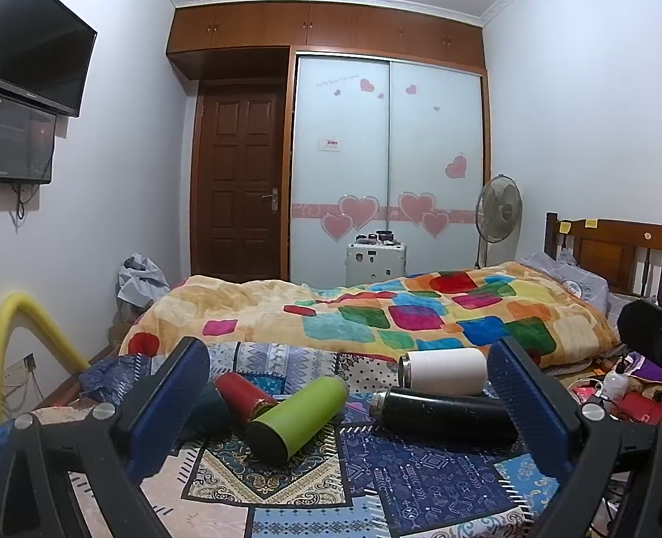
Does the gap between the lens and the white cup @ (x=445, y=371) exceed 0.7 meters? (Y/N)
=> N
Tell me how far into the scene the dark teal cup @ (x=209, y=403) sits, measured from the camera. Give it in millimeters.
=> 405 millimeters
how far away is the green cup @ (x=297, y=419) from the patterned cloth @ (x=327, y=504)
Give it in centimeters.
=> 11.9 centimeters
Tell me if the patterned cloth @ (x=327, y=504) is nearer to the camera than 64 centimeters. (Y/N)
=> Y
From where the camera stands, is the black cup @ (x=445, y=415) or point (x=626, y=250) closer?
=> the black cup @ (x=445, y=415)
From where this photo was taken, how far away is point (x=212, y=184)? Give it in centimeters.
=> 282.6 centimeters
